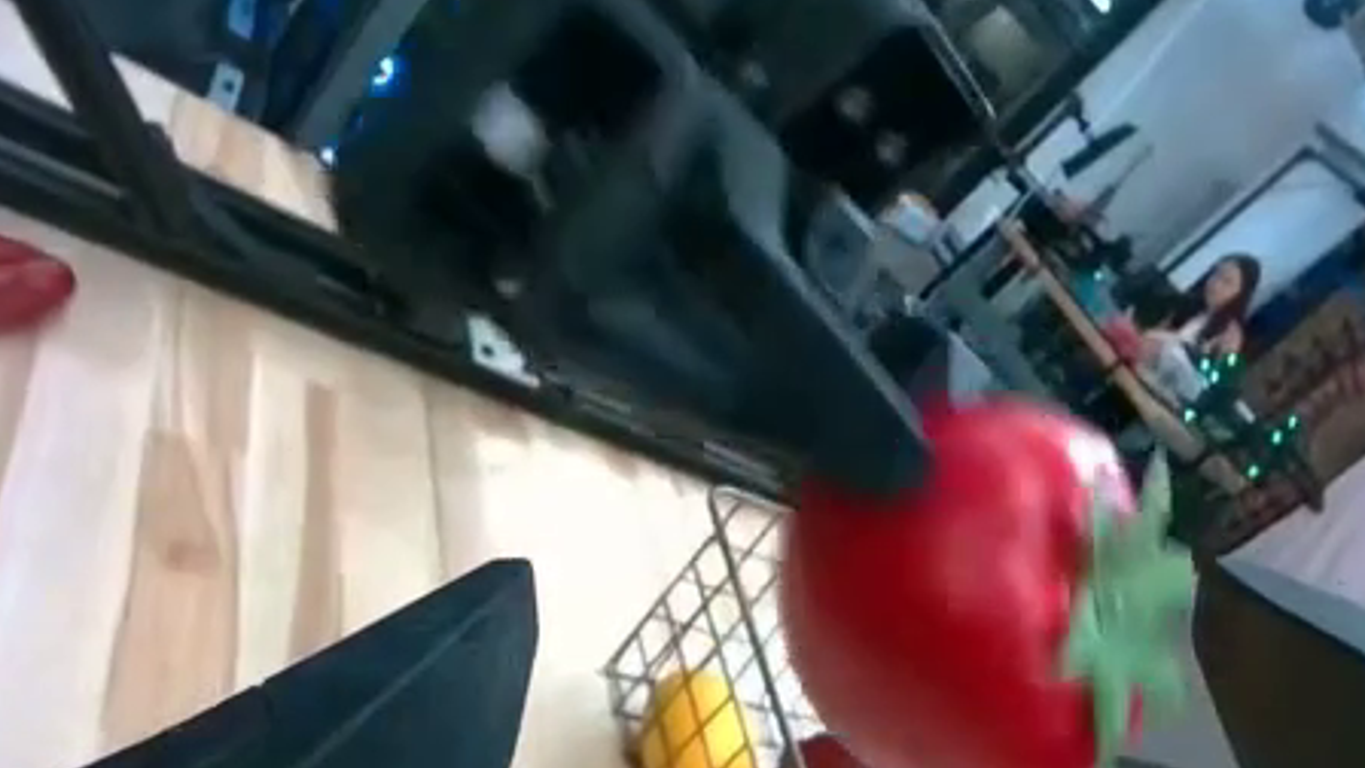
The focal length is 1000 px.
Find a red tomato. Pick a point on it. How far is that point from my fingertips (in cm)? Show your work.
Where the fingertips would meet: pixel (895, 615), depth ≈ 10.9 cm
Red tomato: pixel (933, 574), depth ≈ 14.9 cm
Ahead = object depth − fingertip depth = 14.9 − 10.9 = 4.0 cm
Right of the fingertips ≈ 1.0 cm
Down from the fingertips ≈ 0.1 cm
Straight-line distance = √(ahead² + right² + down²) = √(4.0² + 1.0² + 0.1²) = 4.1 cm
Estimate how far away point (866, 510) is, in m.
0.16
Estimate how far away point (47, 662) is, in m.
0.34
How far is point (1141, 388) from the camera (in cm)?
336.7
